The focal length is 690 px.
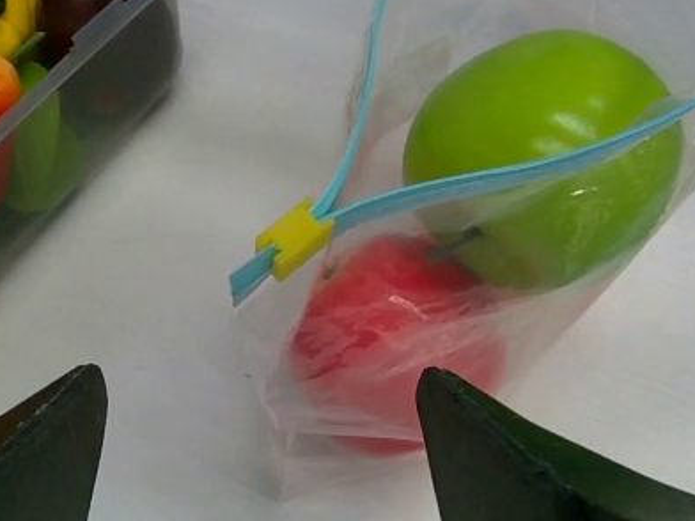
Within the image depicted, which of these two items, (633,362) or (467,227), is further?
(633,362)

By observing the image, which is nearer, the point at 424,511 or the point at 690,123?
the point at 690,123

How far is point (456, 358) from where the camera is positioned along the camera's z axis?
0.228 meters

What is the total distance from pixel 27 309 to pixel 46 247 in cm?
3.9

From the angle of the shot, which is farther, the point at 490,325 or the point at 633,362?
the point at 633,362

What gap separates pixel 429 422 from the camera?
0.149 meters

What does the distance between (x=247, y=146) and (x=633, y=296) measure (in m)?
0.211

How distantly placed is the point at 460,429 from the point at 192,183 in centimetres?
27.7

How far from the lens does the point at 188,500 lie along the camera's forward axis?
0.271m

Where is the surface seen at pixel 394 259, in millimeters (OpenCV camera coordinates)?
(15, 0, 225)

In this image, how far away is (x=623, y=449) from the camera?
280mm

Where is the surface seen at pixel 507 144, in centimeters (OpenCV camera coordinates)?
(4.4, -3.2, 20.1)

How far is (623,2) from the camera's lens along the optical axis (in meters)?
0.239

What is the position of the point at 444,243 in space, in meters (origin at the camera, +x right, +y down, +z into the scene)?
(0.029, -0.005, 0.218)

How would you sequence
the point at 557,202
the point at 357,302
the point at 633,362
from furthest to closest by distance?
the point at 633,362
the point at 357,302
the point at 557,202

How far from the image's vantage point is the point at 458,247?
0.216 m

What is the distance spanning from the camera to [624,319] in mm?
314

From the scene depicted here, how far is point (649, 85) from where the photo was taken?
20.8 cm

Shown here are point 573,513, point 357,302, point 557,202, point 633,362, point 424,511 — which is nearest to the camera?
point 573,513

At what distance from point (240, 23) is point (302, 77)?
7.1 cm

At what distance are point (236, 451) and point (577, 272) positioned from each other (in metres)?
0.155

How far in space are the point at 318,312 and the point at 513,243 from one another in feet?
0.217

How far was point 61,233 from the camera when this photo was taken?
357mm
